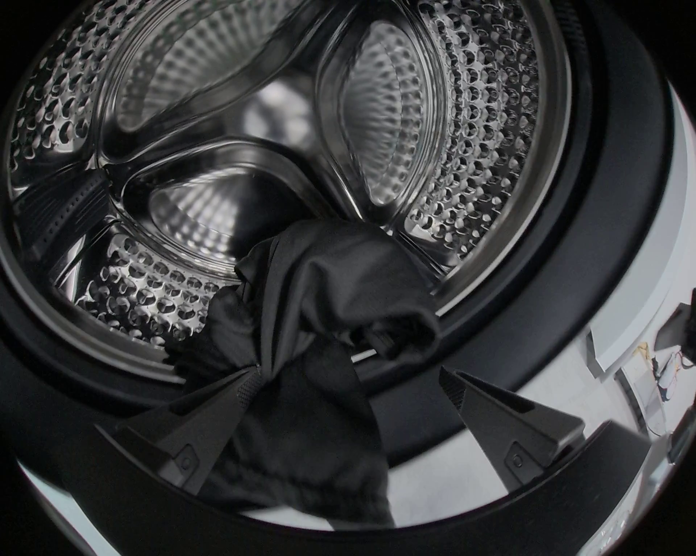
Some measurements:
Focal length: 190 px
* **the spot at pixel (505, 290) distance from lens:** 9.3 centimetres
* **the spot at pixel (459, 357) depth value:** 10.8 centimetres
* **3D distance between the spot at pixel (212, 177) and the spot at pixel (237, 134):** 6.4 centimetres
